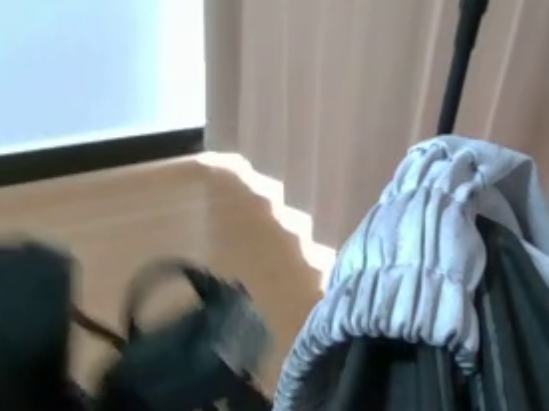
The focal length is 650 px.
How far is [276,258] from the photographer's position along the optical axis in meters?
1.63

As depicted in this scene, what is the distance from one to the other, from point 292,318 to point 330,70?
542 mm

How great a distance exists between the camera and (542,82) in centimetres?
82.0

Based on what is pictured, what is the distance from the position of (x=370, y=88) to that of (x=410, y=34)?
127 mm

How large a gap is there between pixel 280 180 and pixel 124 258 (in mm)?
423

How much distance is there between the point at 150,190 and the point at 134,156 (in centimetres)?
20.2

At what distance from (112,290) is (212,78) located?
566 millimetres

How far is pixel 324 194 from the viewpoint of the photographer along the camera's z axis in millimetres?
1464

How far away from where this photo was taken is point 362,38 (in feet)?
3.66

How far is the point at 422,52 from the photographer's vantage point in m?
1.04

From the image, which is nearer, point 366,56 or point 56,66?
point 366,56

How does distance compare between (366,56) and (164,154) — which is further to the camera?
(164,154)

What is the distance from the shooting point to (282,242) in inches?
65.21

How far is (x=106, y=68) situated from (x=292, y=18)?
2.730ft

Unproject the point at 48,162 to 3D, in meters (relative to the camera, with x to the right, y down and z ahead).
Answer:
(-0.623, -0.115, 2.016)

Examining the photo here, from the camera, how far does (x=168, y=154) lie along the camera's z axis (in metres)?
2.05

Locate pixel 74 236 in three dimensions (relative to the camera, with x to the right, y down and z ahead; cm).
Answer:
(-48.1, 8.2, 173.2)

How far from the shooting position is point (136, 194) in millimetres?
1884

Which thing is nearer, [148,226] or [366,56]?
[366,56]

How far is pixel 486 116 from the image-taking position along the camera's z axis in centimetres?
98.1

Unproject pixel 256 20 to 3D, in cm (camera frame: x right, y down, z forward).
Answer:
(-2.9, -38.1, 142.3)
